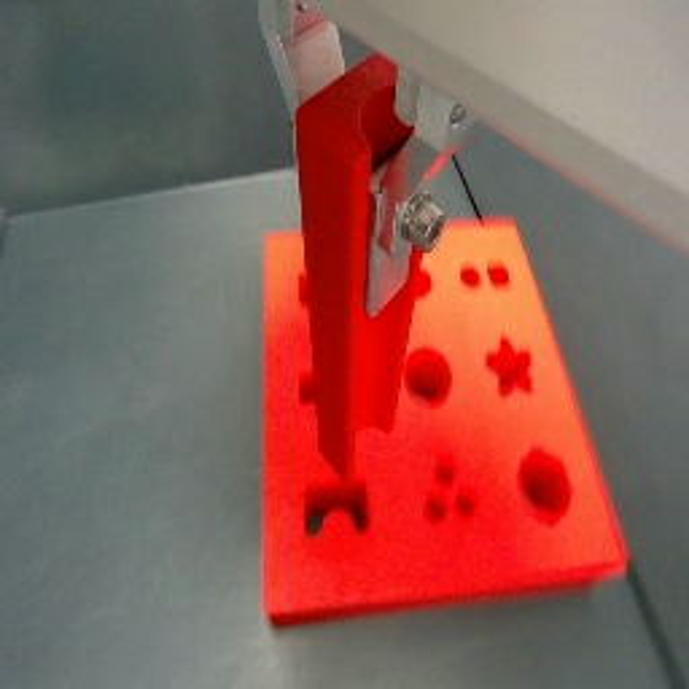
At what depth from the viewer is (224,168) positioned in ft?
1.504

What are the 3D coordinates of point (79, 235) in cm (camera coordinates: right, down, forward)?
(-26.2, -8.3, 42.3)

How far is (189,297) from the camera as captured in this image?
0.396m

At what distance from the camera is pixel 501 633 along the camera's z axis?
28.8 cm

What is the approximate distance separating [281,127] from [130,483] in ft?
0.989

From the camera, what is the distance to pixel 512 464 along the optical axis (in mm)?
287

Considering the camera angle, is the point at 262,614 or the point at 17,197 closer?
the point at 262,614

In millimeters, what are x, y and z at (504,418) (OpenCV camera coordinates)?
(121, 40, 301)

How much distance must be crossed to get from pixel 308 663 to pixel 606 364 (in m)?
0.288

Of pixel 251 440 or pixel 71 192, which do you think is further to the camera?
pixel 71 192

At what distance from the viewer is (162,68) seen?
39.4 cm

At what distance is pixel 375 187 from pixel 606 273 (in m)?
0.311

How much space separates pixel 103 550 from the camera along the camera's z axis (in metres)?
0.300

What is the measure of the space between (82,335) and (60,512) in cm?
12.1

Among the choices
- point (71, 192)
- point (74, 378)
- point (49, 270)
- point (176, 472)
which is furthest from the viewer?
point (71, 192)

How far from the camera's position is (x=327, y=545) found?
0.853ft

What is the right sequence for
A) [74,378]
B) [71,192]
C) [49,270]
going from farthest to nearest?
[71,192] → [49,270] → [74,378]

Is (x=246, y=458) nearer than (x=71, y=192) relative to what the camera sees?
Yes

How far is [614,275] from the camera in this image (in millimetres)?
344

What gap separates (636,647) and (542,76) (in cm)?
34.2

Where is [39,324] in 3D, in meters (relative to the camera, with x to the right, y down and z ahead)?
(-0.270, -0.014, 0.377)

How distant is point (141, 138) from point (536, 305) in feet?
1.293

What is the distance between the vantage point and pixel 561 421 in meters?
0.302
